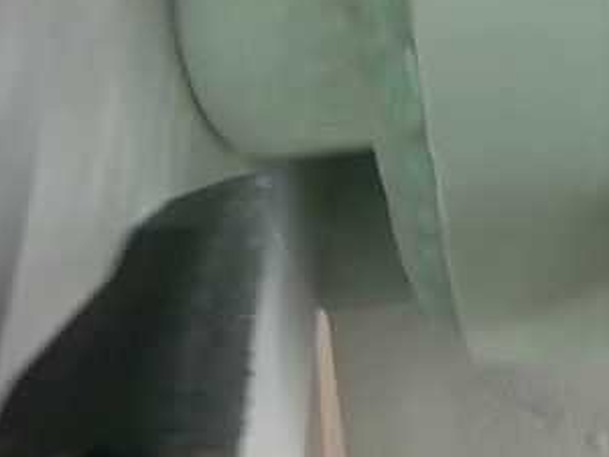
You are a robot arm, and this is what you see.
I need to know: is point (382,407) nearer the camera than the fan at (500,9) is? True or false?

false

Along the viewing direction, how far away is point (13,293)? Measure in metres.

I'd say 0.091 m.

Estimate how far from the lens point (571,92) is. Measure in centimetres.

8.5 cm, roughly.

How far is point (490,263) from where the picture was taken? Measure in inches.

The depth is 4.0 in.

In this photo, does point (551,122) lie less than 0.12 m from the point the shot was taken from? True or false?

true

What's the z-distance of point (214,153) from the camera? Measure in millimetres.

Roughly 147 mm from the viewpoint.

